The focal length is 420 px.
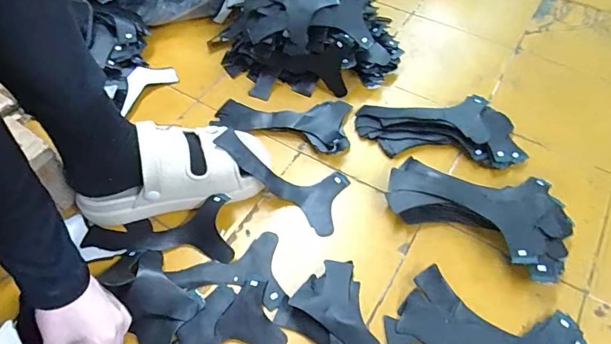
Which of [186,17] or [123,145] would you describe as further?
[186,17]

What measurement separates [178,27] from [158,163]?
38.7cm

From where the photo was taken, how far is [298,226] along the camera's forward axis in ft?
1.80

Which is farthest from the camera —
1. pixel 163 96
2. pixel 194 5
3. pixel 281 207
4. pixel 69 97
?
pixel 194 5

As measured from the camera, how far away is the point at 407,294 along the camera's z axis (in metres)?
0.49

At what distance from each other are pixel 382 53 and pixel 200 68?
0.32m

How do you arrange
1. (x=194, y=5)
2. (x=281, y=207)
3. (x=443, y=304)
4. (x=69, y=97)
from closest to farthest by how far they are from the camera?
(x=69, y=97) → (x=443, y=304) → (x=281, y=207) → (x=194, y=5)

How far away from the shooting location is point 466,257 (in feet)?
1.70

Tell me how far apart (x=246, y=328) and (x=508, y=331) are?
0.960ft

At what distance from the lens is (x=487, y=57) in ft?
2.33

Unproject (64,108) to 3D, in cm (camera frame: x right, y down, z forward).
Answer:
(-24.7, -6.6, 43.1)

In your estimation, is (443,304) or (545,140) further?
(545,140)

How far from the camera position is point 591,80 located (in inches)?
26.84

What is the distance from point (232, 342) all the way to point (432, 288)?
234mm

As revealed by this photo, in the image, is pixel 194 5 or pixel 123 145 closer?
pixel 123 145

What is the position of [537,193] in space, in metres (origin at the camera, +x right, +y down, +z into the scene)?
(0.288, 0.027, 0.521)

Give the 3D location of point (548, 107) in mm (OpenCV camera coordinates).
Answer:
(373, -100, 644)

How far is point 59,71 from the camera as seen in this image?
40.6 centimetres

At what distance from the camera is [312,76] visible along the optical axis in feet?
2.21

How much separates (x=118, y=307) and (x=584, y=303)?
0.52m

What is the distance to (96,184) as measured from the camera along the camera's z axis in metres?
0.52

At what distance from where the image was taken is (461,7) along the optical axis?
85.4cm

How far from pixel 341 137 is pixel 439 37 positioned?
12.00 inches
